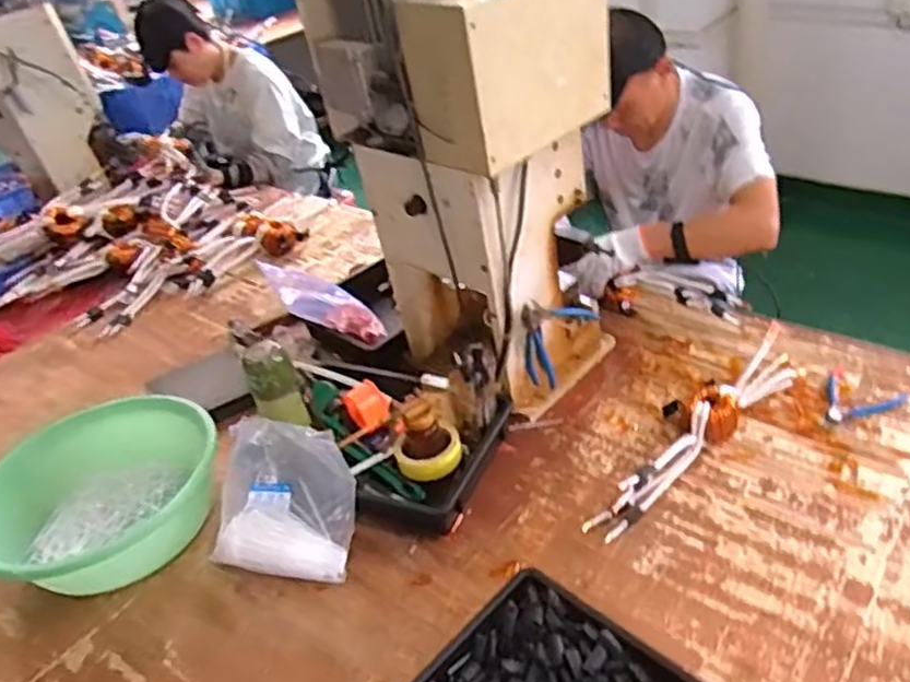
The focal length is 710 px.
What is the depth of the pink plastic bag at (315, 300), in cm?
131.3
